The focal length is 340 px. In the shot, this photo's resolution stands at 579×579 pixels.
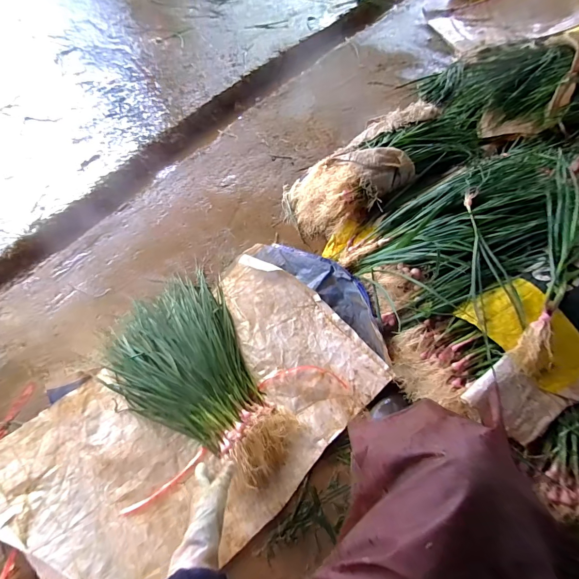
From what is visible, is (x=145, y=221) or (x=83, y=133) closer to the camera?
(x=145, y=221)

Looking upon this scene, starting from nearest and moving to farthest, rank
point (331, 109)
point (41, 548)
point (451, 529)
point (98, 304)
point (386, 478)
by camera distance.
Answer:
point (451, 529)
point (386, 478)
point (41, 548)
point (98, 304)
point (331, 109)

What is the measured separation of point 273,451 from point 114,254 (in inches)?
34.51

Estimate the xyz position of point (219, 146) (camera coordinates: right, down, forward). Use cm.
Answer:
(-29.7, -61.2, 144.9)

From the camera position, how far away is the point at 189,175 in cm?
137.8

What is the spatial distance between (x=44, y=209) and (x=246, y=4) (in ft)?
5.99

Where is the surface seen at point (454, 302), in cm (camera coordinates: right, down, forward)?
(34.6, 2.8, 71.1)

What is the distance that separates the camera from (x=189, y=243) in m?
1.17

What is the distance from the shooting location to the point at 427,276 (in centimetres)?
75.8

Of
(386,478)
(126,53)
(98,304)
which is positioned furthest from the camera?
(126,53)

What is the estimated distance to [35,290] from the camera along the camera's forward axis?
1123 mm

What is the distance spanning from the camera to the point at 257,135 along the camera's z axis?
1.45 metres

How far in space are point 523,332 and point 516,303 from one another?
63 millimetres

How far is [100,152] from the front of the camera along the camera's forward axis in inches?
58.53

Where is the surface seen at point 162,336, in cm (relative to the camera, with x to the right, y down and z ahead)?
(-33.9, 12.5, 90.3)

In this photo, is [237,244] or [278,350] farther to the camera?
[237,244]

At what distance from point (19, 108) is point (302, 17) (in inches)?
63.45

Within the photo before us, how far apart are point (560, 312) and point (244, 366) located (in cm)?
72.0

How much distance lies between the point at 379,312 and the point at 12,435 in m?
0.93

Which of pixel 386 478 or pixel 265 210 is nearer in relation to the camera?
pixel 386 478

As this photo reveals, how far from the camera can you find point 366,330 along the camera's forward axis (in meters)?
0.90

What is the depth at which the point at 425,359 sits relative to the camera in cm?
73.6

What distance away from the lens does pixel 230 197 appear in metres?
1.28
